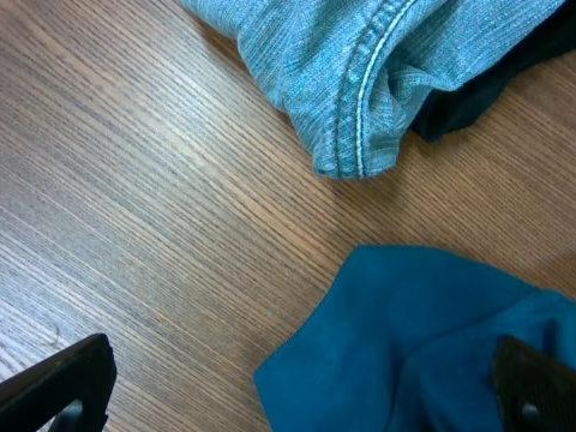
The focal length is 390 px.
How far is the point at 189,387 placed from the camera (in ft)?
0.633

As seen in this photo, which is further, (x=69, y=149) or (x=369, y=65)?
(x=69, y=149)

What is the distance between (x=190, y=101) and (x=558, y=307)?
19.6 centimetres

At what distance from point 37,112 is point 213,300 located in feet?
0.410

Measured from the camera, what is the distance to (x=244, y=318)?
192mm

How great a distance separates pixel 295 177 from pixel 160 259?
7.8cm

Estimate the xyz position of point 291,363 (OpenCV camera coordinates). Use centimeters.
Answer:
(0.2, 6.8, 17.9)

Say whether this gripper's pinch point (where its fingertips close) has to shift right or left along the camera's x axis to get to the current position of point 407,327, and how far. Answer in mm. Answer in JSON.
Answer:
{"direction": "right", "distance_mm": 54}

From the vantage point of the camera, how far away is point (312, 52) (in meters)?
0.124

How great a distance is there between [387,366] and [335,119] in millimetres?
119

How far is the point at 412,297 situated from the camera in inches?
7.21

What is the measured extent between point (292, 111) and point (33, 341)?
0.170 meters

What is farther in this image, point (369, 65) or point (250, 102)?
point (250, 102)

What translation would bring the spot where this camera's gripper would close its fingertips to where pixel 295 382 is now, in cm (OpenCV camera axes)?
(0.0, 4.2, 8.2)

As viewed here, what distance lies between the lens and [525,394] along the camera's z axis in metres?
0.079

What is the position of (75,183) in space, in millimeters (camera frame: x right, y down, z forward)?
(-103, -16, 193)

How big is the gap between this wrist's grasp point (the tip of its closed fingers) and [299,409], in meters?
0.097

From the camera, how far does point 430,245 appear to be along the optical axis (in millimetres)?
190

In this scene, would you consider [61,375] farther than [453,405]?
No

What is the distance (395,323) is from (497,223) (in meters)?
0.072

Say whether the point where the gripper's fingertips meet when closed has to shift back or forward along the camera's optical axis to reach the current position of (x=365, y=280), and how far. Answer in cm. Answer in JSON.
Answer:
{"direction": "forward", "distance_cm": 8.9}

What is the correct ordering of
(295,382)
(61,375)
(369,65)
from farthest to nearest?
1. (295,382)
2. (369,65)
3. (61,375)

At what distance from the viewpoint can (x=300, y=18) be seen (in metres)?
0.119

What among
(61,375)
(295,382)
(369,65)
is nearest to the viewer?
(61,375)

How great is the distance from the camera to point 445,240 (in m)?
0.190

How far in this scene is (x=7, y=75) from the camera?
0.194 meters

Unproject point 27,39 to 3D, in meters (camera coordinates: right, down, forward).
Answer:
(-0.126, -0.086, 0.193)
